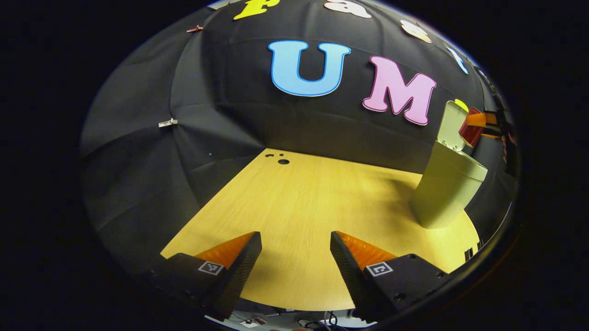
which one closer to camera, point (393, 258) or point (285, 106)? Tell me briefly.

point (393, 258)

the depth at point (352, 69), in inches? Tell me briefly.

17.5 inches or so.

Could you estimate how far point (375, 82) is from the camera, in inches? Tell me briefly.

Around 17.8 inches.

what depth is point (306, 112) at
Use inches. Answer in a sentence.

The depth is 23.8 inches.

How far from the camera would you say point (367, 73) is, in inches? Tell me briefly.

Looks like 17.2 inches.

